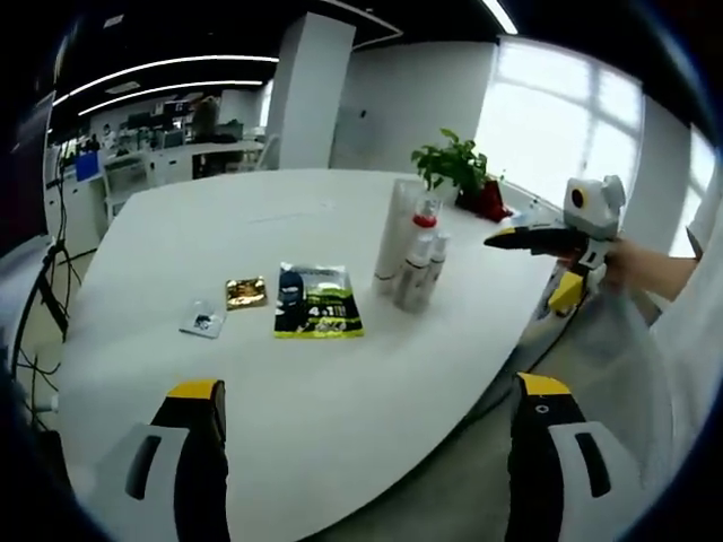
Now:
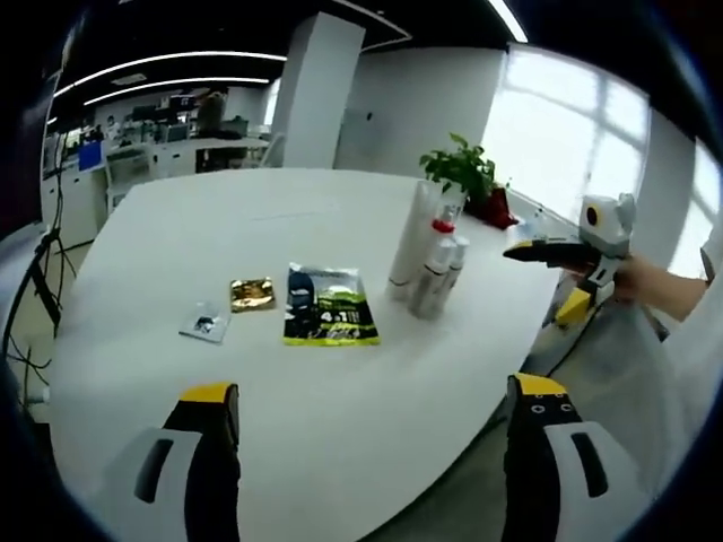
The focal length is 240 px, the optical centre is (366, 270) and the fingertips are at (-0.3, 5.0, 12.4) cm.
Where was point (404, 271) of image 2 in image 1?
[388, 266]
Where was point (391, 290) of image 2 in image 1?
[377, 285]
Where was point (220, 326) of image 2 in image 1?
[217, 323]
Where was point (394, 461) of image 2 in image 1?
[377, 446]
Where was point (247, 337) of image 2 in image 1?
[241, 332]
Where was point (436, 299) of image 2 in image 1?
[421, 292]
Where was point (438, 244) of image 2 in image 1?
[419, 239]
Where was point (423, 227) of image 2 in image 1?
[403, 223]
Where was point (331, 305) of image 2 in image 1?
[319, 300]
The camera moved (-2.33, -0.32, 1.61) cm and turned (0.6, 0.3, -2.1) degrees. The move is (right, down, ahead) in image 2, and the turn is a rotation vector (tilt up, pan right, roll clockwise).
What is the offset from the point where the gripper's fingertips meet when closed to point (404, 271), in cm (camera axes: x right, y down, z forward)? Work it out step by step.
Same point in image 1: (388, 266)
Lens distortion: small
Corrected for the turn = (388, 266) rotated by (-0.6, -0.3, 2.1) degrees = (387, 269)
Disparity in x = 387 - 404 = -17 px
Pixels from centre = 387 - 366 = 21 px
Depth = (focal length · move right - pixels from centre · move ahead) / disparity = (240 · (-2.33) - 21 · 1.61) / (-17) = (-559.2 - 33.81) / (-17) = -593.01 / (-17) = 34.9 cm
Right of the camera = (x - centre x) · depth / focal length = (404 - 366) · 34.9 / 240 = 5.5 cm
Down from the camera = (y - centre y) · depth / focal length = (271 - 270) · 34.9 / 240 = 0.1 cm
Offset = (right, down, depth) - fingertips = (5.5, 0.1, 34.9) - (-0.3, 5.0, 12.4) = (5.8, -4.9, 22.5) cm
If I closed now, would that point be between the fingertips? no
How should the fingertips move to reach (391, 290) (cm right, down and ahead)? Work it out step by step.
Same point in image 1: (377, 285)
Lens distortion: small
Corrected for the turn = (377, 285) rotated by (-0.6, -0.3, 2.1) degrees = (375, 288)
Disparity in x = 375 - 391 = -16 px
Pixels from centre = 375 - 366 = 9 px
Depth = (focal length · move right - pixels from centre · move ahead) / disparity = (240 · (-2.33) - 9 · 1.61) / (-16) = (-559.2 - 14.49) / (-16) = -573.69 / (-16) = 35.9 cm
Right of the camera = (x - centre x) · depth / focal length = (391 - 366) · 35.9 / 240 = 3.7 cm
Down from the camera = (y - centre y) · depth / focal length = (290 - 270) · 35.9 / 240 = 3.0 cm
Offset = (right, down, depth) - fingertips = (3.7, 3.0, 35.9) - (-0.3, 5.0, 12.4) = (4.0, -2.0, 23.5) cm
If I closed now, would that point be between the fingertips? no
